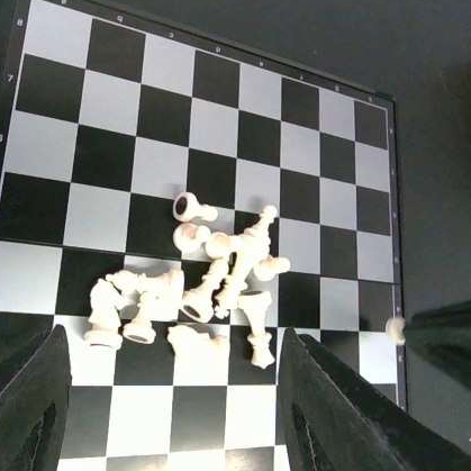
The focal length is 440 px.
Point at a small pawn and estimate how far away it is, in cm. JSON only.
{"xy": [268, 268], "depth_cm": 24.8}
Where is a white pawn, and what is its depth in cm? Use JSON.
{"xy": [188, 237], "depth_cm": 23.0}
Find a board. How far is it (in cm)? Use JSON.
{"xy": [120, 110], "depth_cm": 23.9}
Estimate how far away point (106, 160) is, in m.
0.23
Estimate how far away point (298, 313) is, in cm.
26.1
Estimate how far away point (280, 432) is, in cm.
24.2
